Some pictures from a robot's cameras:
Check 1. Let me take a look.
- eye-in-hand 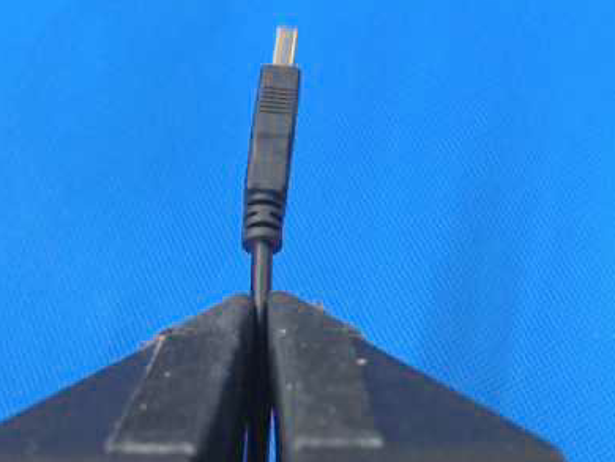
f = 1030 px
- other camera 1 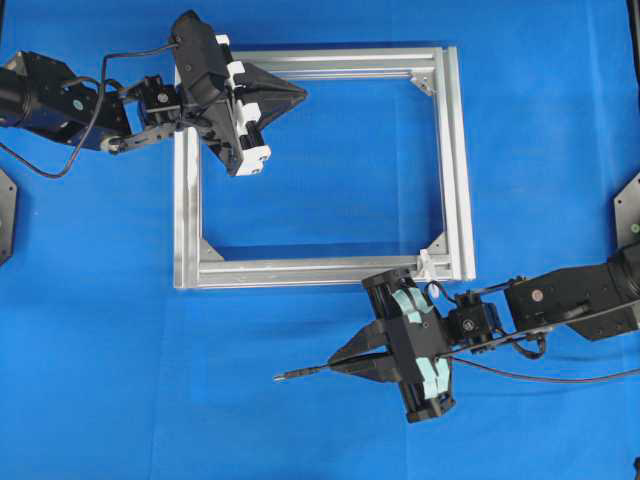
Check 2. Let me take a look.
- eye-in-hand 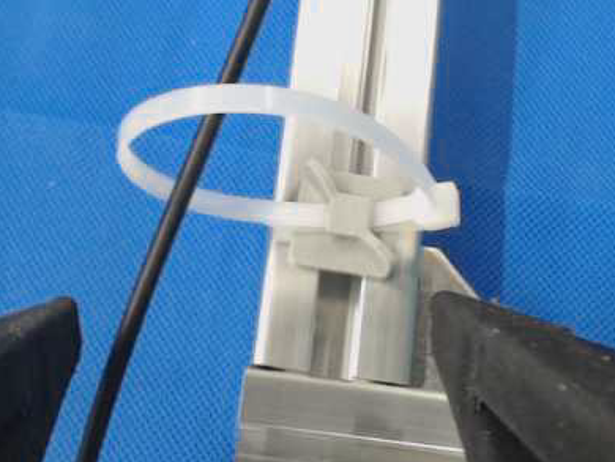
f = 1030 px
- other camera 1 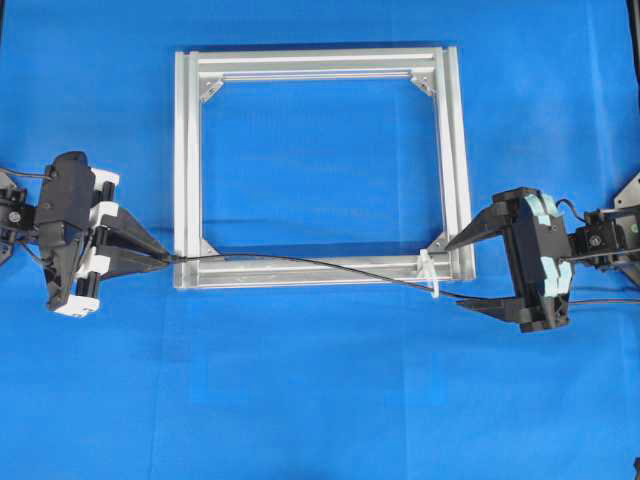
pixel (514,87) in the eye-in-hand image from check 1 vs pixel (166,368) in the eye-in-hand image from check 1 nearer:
pixel (166,368) in the eye-in-hand image from check 1
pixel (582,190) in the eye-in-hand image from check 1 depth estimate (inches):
10.3
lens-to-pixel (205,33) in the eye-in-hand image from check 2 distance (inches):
9.6
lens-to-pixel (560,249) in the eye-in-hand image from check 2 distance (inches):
9.0
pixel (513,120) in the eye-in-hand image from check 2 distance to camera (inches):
9.5
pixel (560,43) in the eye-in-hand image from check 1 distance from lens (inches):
11.2
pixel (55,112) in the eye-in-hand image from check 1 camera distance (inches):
10.6
